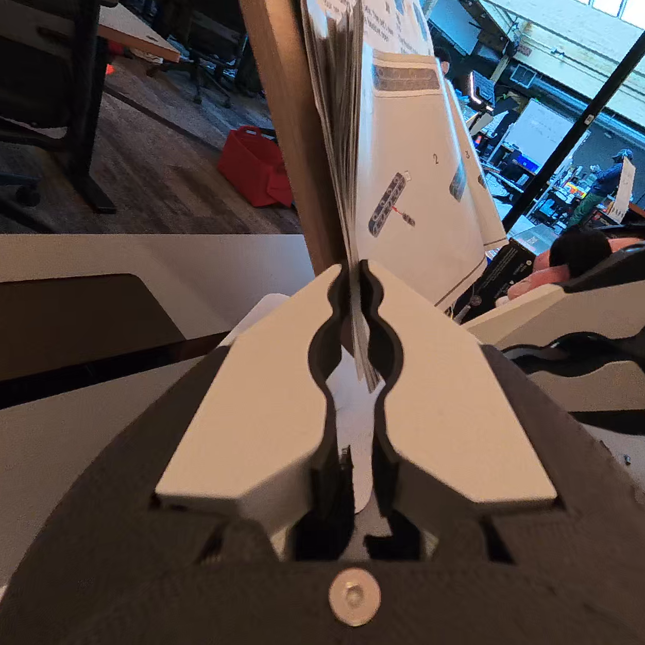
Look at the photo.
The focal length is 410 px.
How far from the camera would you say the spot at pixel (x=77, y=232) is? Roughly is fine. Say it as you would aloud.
One hundred fifty-eight centimetres
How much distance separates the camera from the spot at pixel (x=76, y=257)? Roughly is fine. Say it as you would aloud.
Thirty-nine centimetres
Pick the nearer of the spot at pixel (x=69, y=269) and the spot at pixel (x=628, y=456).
The spot at pixel (x=69, y=269)
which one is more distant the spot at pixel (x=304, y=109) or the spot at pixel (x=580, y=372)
The spot at pixel (x=580, y=372)
